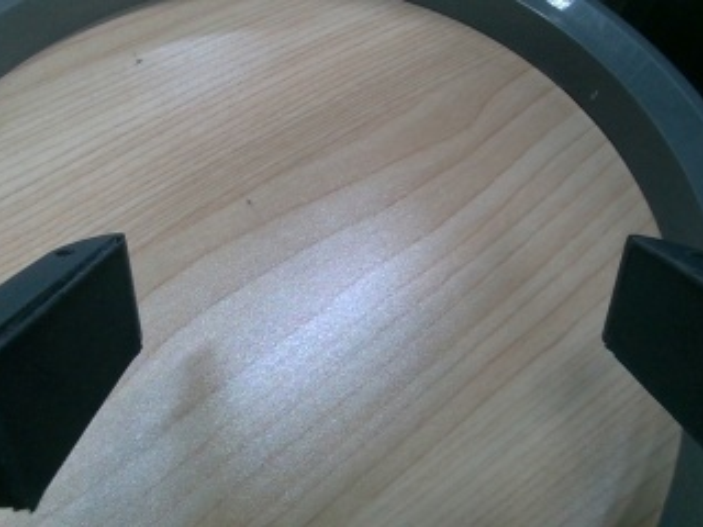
How far does the surface at x=572, y=121 sit from the surface at x=444, y=113?
Answer: 4.3 centimeters
How far does the surface at x=576, y=75 sit from the surface at x=304, y=442?
Answer: 14.4 centimeters
How far does the surface at x=585, y=249 sit from the surface at x=559, y=258?
Answer: 0.9 centimeters
Along the viewing direction, how far away is the surface at x=187, y=354?
Answer: 12.2 centimeters
Estimate depth: the surface at x=576, y=75.
Answer: 15.9 centimeters
So how far away from us is the surface at x=585, y=249 in this picture?
Answer: 14.0 centimeters
Looking at this photo, what's the depth of the surface at x=444, y=113?
Answer: 15.9 centimeters
I'd like the distance from the camera to the surface at x=572, y=121.
Answer: 16.0 centimeters
